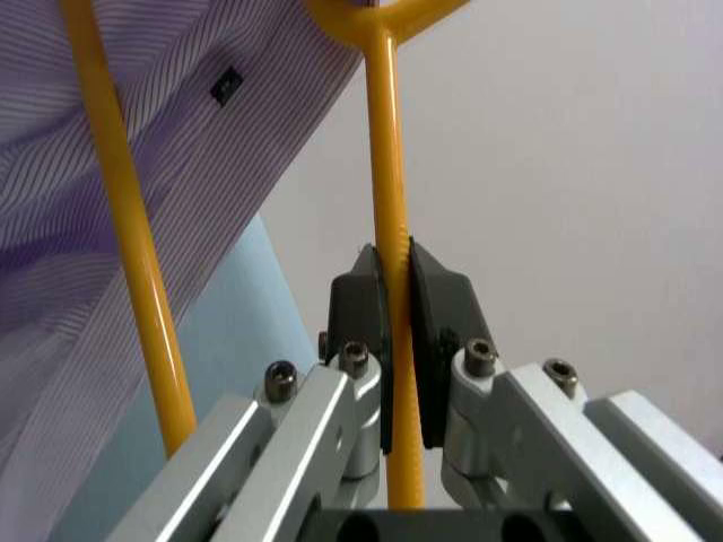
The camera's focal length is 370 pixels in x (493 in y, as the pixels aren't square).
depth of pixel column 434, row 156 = 0.575 metres.
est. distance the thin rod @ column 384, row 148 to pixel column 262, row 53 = 0.063 metres.
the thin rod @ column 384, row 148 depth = 0.131 metres.
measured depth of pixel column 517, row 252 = 0.574 metres.
